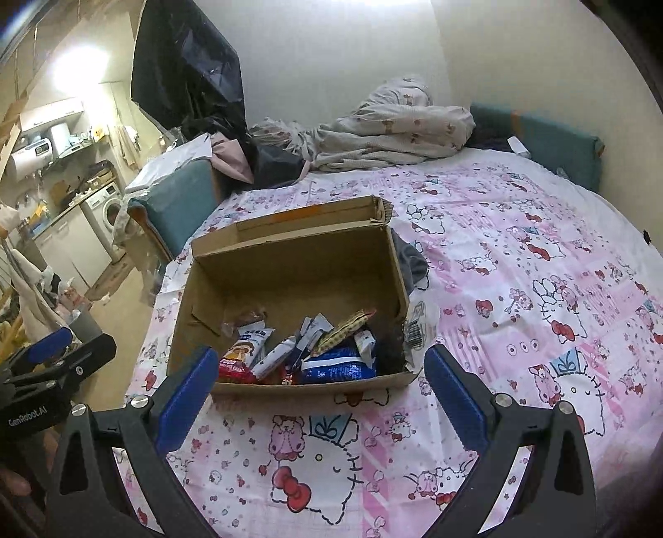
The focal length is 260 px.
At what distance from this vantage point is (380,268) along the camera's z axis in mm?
369

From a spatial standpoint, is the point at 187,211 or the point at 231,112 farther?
the point at 231,112

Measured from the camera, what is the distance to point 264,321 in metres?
0.380

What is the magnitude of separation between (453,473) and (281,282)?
14.03 inches

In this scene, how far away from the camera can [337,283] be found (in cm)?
39.4

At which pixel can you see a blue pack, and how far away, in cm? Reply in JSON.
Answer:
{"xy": [338, 366], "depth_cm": 27.6}

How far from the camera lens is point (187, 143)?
947 millimetres

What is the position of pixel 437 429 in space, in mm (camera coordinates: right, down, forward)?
(130, 172, 225)

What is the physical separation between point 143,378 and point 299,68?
178.9 cm

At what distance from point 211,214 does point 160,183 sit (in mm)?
299

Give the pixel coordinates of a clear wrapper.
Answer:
[419, 327]

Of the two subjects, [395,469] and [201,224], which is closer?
[395,469]

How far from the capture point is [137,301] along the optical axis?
1.458m

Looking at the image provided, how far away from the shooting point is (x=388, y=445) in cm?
22.7

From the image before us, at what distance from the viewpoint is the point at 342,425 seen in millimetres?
262

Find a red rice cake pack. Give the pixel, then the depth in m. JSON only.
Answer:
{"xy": [238, 362], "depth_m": 0.281}

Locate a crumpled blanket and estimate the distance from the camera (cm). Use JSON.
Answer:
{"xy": [394, 123], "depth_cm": 86.5}

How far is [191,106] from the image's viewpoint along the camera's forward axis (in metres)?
0.929

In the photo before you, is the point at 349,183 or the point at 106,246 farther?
the point at 106,246

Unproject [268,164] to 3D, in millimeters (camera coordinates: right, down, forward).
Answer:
(-214, -450, 950)

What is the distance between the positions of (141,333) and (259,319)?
1275 millimetres

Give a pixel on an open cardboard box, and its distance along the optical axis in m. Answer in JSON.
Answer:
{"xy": [290, 268], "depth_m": 0.376}
